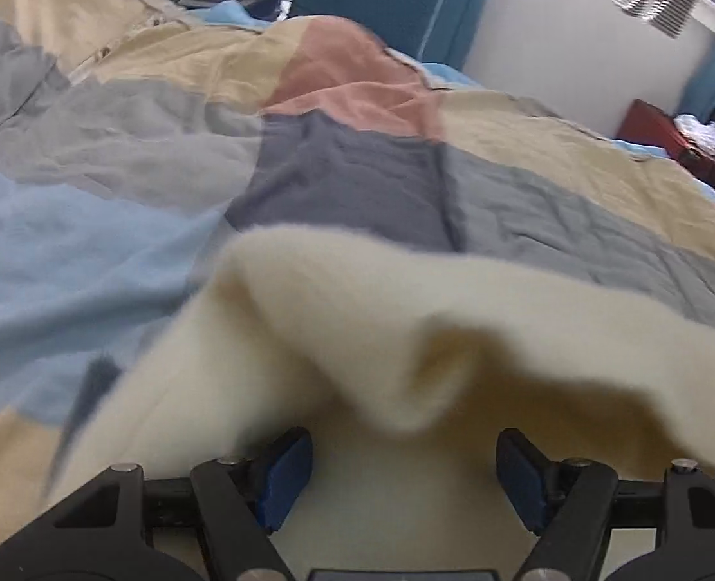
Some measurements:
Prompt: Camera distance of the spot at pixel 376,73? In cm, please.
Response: 48.0 centimeters

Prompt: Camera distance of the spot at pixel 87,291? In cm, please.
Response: 20.8 centimeters

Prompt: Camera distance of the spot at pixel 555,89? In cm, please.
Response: 201.8 centimeters

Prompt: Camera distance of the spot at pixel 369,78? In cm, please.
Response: 47.3 centimeters

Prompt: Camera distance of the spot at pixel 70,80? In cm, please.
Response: 38.2 centimeters

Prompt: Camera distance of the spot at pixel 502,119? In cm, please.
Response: 51.4 centimeters

